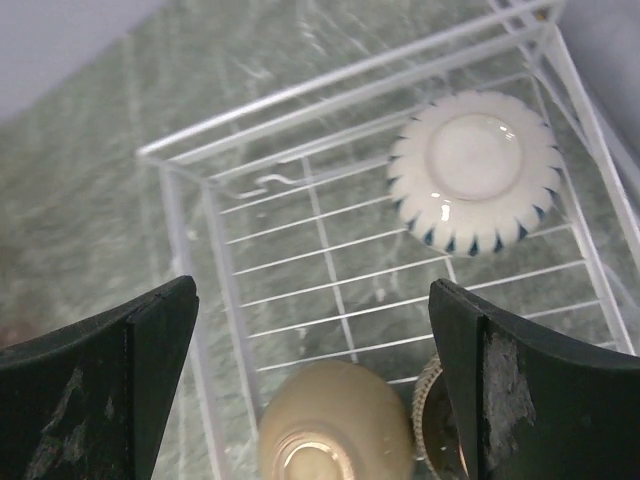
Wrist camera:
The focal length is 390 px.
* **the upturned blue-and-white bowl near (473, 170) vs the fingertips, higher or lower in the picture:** higher
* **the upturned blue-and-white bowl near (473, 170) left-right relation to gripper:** right
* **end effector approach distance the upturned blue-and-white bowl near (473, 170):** 3.7 in
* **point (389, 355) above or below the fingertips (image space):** below
